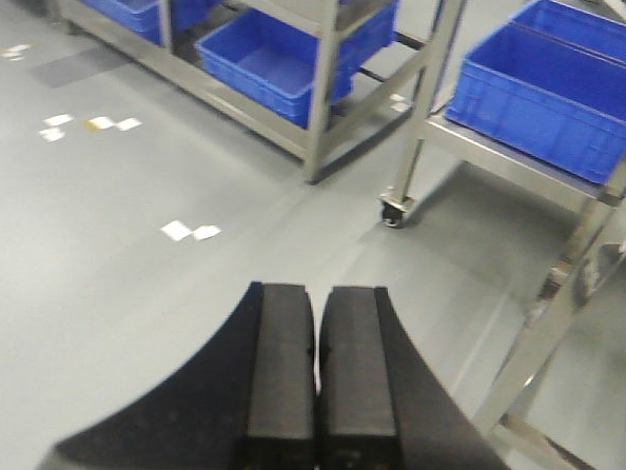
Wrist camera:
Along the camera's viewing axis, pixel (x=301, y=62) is 1.79 m out.
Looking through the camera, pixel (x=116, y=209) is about 1.45 m away.
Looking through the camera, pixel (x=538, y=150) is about 1.22 m away.
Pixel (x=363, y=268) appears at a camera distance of 1.42 m.
